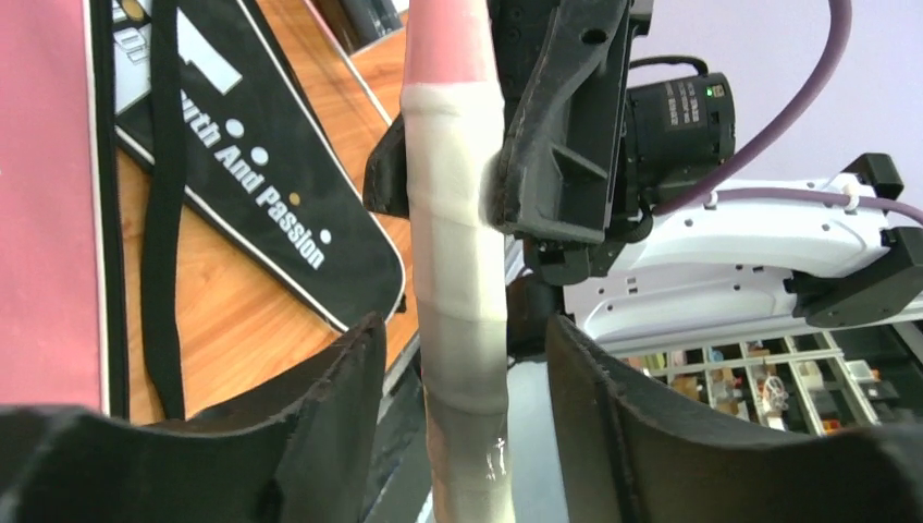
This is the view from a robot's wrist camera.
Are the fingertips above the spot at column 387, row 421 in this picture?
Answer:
yes
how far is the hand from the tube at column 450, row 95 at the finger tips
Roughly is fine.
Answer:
roughly 71 millimeters
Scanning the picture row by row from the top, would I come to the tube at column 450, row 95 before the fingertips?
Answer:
yes
